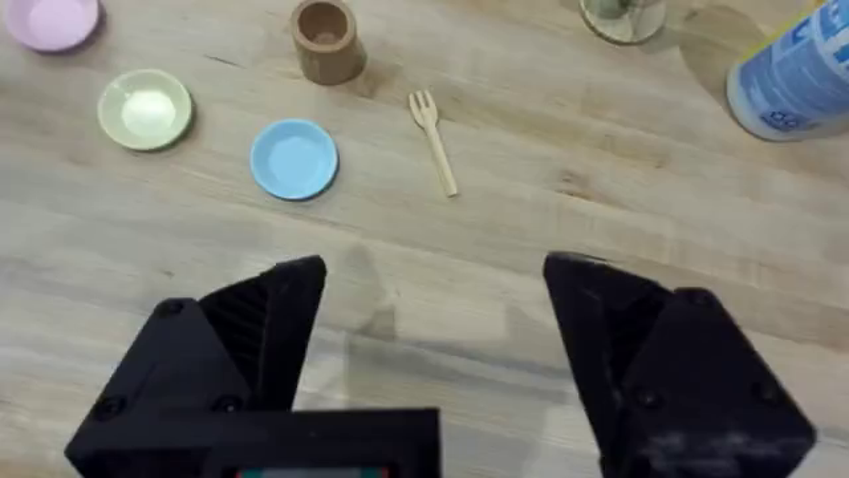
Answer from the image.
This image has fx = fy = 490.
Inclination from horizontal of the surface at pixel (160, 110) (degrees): 1 deg
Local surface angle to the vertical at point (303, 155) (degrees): 88 deg
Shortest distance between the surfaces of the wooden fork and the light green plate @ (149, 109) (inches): 8.0 in
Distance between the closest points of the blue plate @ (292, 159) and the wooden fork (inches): 3.3 in
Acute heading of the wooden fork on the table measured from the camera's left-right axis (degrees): 68 deg
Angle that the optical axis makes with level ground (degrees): 76 deg
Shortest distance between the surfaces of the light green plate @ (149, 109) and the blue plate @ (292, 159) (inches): 2.4 in
